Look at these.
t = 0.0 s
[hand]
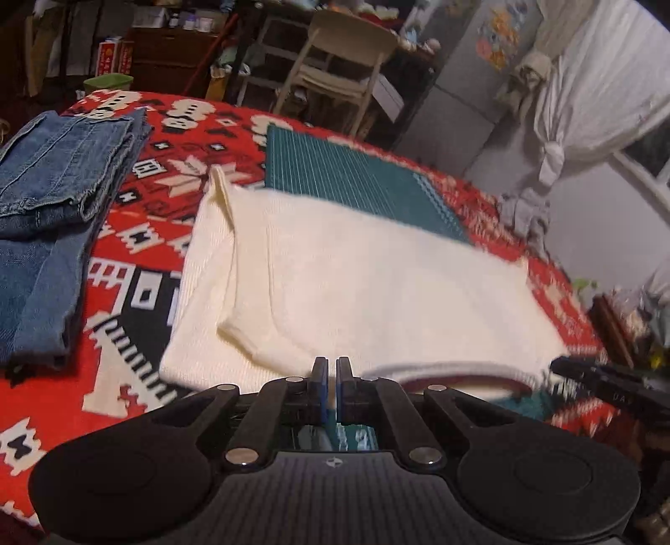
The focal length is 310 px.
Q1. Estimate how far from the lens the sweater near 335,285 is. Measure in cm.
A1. 23.2 cm.

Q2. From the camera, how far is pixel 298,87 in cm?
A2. 137.6 cm.

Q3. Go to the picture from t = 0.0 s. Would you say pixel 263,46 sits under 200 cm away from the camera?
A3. Yes.

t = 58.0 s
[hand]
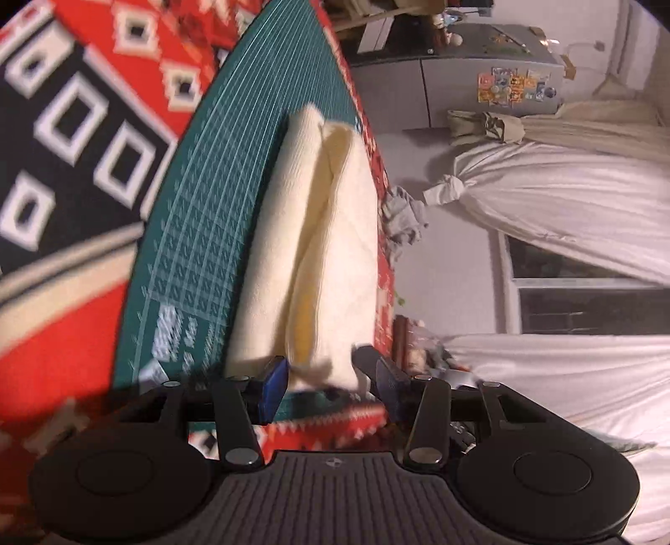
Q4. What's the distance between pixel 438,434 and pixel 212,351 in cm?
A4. 12.4 cm.

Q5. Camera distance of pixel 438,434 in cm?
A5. 6.8 cm.

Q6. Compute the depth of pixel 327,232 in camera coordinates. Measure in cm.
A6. 19.2 cm.

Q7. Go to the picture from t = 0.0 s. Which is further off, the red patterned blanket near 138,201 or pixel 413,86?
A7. Pixel 413,86.

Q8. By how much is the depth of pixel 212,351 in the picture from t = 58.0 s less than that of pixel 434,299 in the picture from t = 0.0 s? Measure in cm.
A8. 11.9 cm.

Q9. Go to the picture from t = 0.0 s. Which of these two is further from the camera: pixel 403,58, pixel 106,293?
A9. Pixel 403,58.

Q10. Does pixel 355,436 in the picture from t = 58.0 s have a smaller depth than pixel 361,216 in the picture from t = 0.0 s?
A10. No.

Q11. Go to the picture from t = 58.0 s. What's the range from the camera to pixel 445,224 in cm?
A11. 153.3 cm.

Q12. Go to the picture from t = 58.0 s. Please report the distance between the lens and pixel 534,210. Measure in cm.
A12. 129.8 cm.

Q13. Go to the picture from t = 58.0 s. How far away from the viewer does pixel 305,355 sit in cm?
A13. 17.1 cm.

